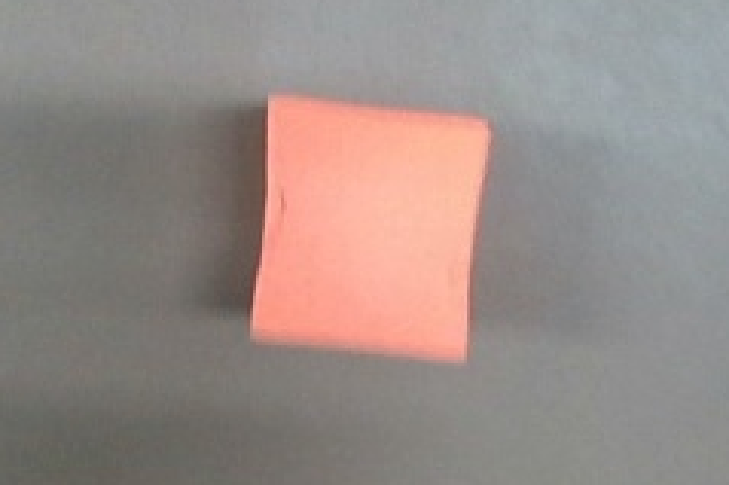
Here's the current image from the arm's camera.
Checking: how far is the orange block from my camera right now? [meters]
0.322 m
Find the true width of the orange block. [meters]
0.057 m
